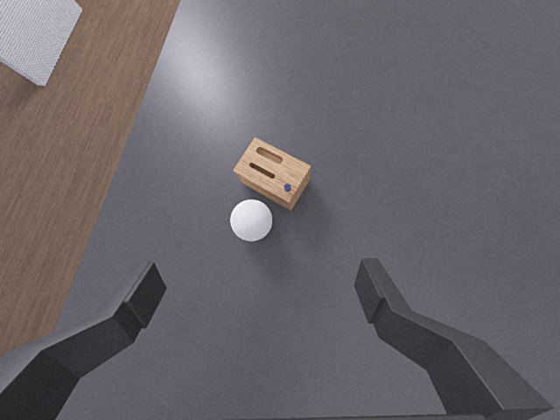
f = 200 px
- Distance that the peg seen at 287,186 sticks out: 0.6 centimeters
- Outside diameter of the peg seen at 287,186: 1.0 centimeters
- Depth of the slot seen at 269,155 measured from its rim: 1.0 centimeters
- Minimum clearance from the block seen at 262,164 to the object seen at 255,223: 1.6 centimeters
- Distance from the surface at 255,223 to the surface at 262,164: 8.5 centimeters
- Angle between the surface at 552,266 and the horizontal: 0 degrees
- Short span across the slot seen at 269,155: 1.2 centimeters
